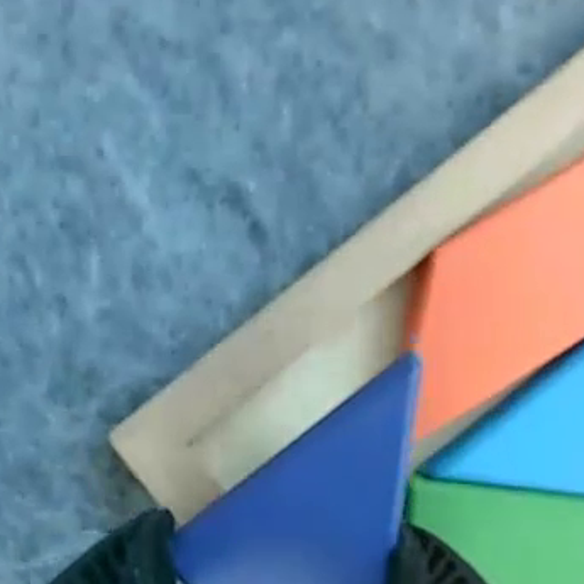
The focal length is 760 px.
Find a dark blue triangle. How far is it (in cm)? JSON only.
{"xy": [286, 554], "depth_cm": 10.7}
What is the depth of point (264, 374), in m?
0.122
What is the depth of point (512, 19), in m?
0.130
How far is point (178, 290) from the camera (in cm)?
12.8
